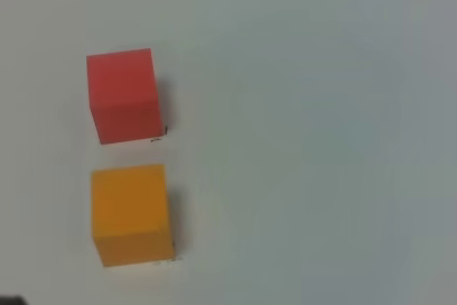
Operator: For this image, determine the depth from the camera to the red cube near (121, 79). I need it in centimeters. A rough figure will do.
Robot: Estimated at 40 centimeters.
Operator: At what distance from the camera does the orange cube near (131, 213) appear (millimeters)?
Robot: About 354 millimeters from the camera.
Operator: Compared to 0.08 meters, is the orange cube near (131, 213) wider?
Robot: no
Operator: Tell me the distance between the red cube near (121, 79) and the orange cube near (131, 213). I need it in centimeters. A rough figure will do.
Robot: About 9 centimeters apart.
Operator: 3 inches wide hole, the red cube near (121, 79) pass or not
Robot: yes
